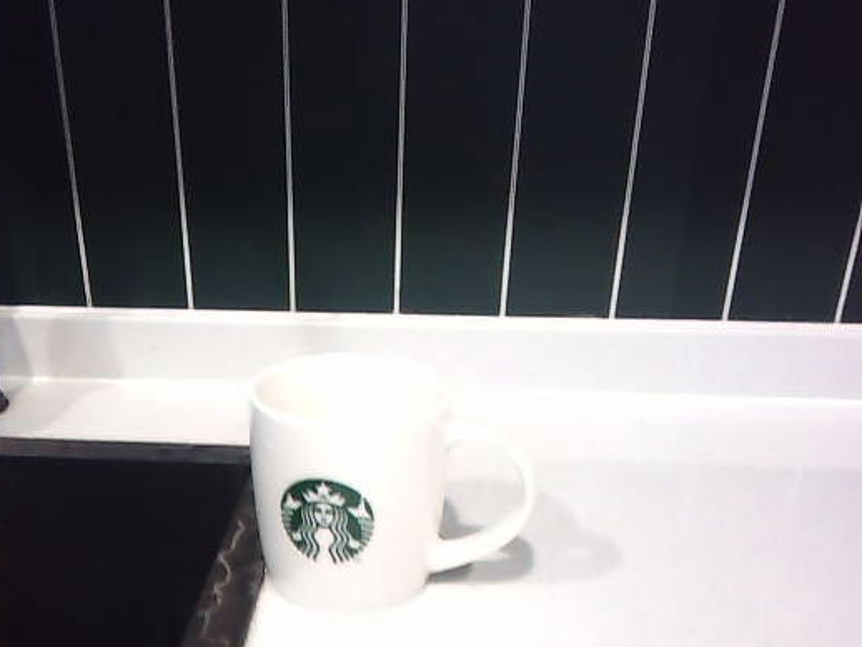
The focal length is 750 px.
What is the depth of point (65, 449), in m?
0.460
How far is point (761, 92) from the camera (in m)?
0.480
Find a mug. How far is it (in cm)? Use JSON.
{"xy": [353, 433], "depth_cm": 28.3}
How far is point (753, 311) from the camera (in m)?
0.533
